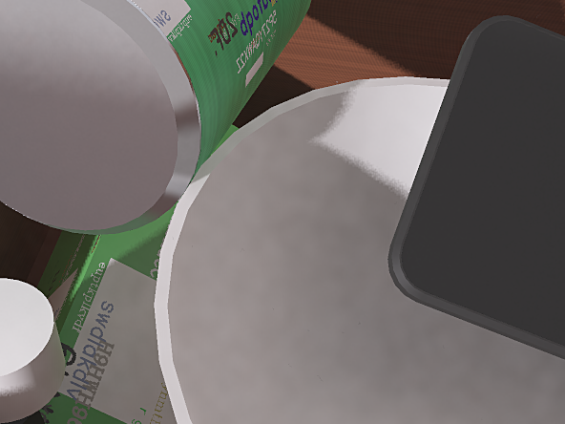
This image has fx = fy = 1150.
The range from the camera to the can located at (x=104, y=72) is 26.5 cm.
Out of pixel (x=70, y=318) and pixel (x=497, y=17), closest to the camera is pixel (x=497, y=17).
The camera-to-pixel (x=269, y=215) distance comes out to 30.8 cm.
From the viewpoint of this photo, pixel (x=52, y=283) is 43.7 cm away.
